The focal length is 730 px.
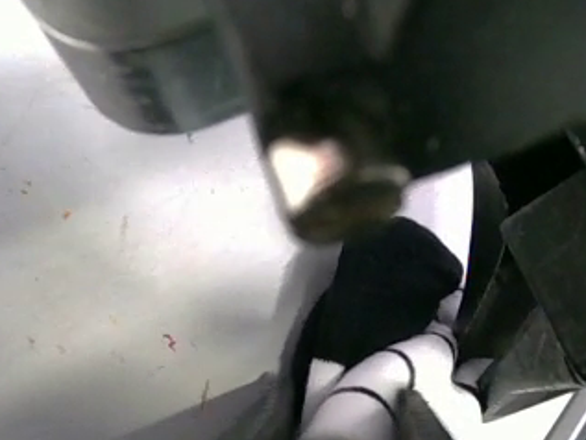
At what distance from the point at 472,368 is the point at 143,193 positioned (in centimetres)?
8.2

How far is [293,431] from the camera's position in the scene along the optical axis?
5.32 inches

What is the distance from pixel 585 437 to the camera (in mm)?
308

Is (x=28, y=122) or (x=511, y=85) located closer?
(x=511, y=85)

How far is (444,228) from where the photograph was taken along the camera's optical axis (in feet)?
0.67

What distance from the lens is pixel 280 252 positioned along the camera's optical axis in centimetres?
15.3

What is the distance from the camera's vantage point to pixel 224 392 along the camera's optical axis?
0.14m

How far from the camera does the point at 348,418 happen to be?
13.5 centimetres

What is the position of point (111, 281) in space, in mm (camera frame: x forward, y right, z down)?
(121, -29, 10)

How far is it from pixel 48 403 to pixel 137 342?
0.02 metres

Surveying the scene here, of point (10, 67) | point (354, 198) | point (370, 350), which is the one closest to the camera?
point (354, 198)

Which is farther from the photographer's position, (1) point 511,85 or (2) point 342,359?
(2) point 342,359

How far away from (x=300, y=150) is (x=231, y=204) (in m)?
0.10

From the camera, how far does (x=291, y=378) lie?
15.3cm

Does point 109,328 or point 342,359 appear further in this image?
point 342,359

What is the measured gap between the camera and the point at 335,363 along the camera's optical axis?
0.15 metres

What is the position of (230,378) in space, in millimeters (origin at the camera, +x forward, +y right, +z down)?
(141, -12, 31)

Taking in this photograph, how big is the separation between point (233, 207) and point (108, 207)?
0.03 metres

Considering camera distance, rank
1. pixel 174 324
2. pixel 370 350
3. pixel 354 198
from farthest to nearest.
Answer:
pixel 370 350 → pixel 174 324 → pixel 354 198

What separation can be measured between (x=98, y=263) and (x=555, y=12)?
0.10 meters

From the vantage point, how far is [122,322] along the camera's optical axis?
12.3 cm

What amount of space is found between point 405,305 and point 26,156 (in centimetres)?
8.5

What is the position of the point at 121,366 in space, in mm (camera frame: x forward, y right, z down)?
(122, -28, 25)
